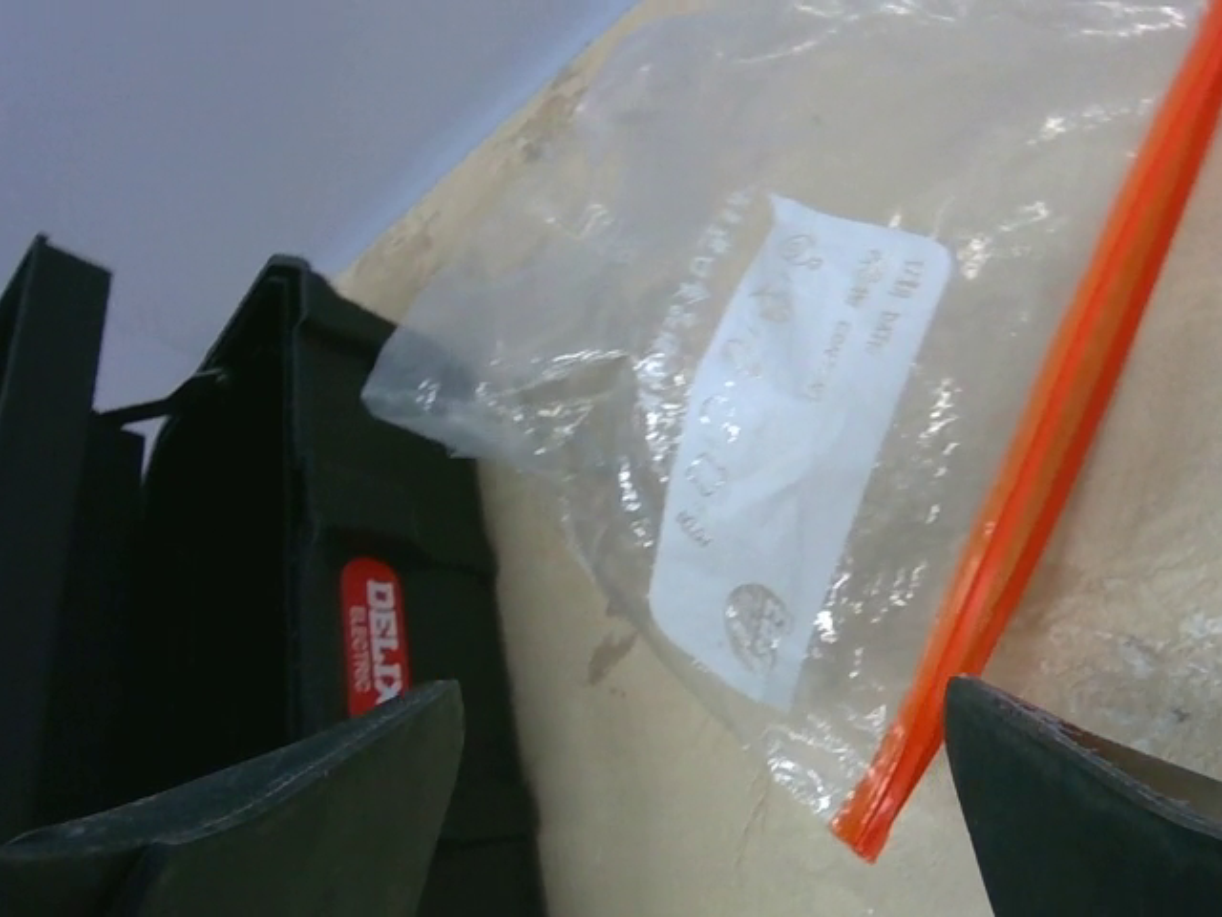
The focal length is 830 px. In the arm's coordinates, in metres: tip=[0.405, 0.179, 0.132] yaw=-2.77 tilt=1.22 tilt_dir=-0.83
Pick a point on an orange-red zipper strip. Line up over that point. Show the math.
Orange-red zipper strip: pixel (1091, 344)
Spot straight below the gripper: (999, 698)
Offset right in the image ~ 0.045 m
Offset up in the image ~ 0.083 m
Image right, in the arm's axes = (cos(yaw), sin(yaw)) = (cos(-2.77), sin(-2.77)) = (-0.932, -0.363)
Image up, in the arm's axes = (-sin(yaw), cos(yaw)) = (0.363, -0.932)
Move = offset right * image right + offset up * image up = 0.045 * (-0.932, -0.363) + 0.083 * (0.363, -0.932) = (-0.012, -0.094) m
Target = tip + move = (0.405, 0.179) + (-0.012, -0.094) = (0.393, 0.085) m
Length of the move = sqrt((-0.012)**2 + (-0.094)**2) = 0.095 m
Lined up already (within 0.02 m)? 0.095 >= 0.02, so no
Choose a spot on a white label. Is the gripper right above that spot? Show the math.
White label: pixel (833, 306)
Spot straight below the gripper: (999, 698)
Offset right in the image ~ -0.003 m
Offset up in the image ~ 0.095 m
Image right, in the arm's axes = (cos(yaw), sin(yaw)) = (cos(-2.77), sin(-2.77)) = (-0.932, -0.363)
Image up, in the arm's axes = (-sin(yaw), cos(yaw)) = (0.363, -0.932)
Move = offset right * image right + offset up * image up = -0.003 * (-0.932, -0.363) + 0.095 * (0.363, -0.932) = (0.037, -0.087) m
Target = tip + move = (0.405, 0.179) + (0.037, -0.087) = (0.442, 0.092) m
Length of the move = sqrt(0.037**2 + (-0.087)**2) = 0.095 m
Lined up (within 0.02 m)? 0.095 >= 0.02, so no
